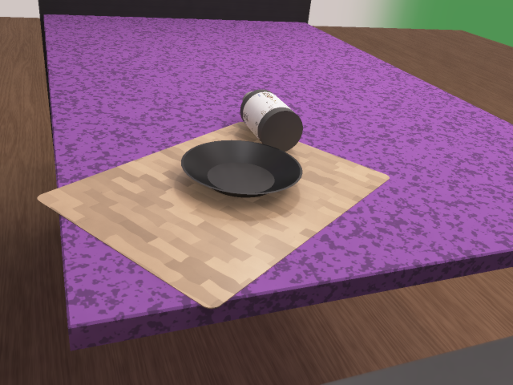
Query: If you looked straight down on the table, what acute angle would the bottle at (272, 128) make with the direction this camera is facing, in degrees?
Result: 23
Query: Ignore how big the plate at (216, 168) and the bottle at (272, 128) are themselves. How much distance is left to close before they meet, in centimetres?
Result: 1.3
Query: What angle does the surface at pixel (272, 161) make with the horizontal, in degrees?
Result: 31
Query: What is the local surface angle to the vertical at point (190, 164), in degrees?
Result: 58
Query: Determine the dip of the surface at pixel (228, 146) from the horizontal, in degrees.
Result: 32
